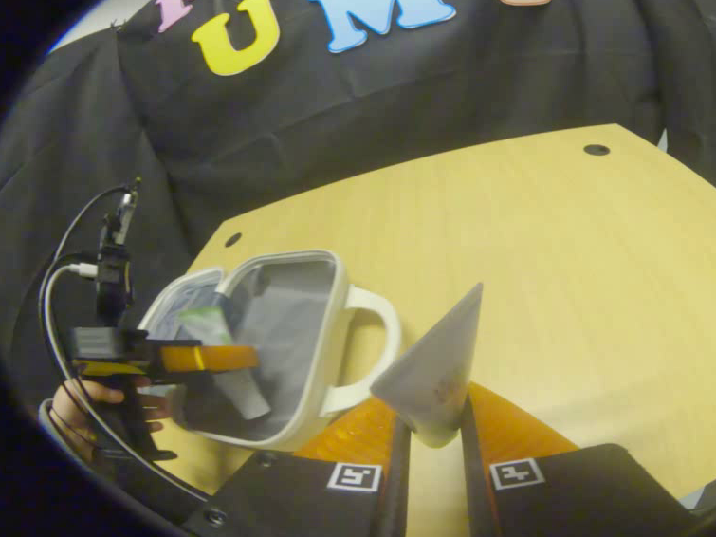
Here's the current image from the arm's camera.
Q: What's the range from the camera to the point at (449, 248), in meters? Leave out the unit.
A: 0.399
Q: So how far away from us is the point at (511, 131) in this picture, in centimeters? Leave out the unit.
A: 63.2
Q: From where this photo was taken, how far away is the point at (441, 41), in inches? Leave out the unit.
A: 20.0
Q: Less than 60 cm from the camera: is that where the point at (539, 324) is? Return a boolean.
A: true
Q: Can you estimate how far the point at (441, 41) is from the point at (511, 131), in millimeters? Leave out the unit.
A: 330
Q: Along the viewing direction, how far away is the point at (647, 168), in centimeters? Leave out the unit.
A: 32.2
